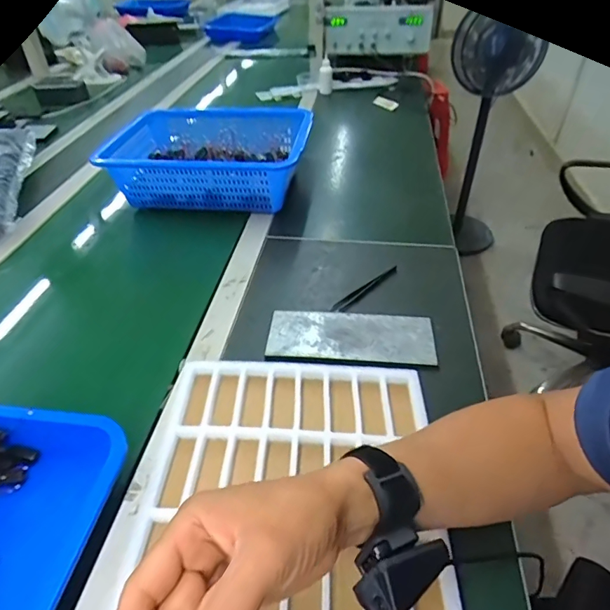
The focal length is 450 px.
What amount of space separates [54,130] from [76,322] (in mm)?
488

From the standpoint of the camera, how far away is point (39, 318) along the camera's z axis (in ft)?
2.983

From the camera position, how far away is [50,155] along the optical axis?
0.951m

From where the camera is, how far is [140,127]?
816 millimetres

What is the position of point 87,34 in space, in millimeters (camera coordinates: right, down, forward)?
(-594, -740, 1228)

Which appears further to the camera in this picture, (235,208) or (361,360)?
(235,208)

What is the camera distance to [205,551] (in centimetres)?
24.5

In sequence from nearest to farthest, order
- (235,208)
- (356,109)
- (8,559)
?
(8,559) < (235,208) < (356,109)

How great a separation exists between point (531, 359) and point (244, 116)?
121.6 cm

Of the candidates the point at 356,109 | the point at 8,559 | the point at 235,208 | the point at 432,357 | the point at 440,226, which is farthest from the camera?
the point at 356,109

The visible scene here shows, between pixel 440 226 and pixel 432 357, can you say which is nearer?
pixel 432 357

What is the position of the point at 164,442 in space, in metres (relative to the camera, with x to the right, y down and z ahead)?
(-0.134, 0.131, 0.427)

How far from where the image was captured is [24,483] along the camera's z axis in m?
0.413

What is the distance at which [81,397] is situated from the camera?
953 millimetres

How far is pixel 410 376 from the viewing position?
0.477m

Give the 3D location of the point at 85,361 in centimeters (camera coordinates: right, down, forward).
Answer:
(-45.4, 11.7, 93.0)

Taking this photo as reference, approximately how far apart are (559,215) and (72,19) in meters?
2.198

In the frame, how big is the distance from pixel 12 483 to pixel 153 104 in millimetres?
1138

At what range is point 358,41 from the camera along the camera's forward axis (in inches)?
43.38

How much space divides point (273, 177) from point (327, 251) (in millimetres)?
139

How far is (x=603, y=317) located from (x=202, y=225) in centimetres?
84.9

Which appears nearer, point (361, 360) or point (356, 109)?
point (361, 360)

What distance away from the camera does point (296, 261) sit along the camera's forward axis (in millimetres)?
658
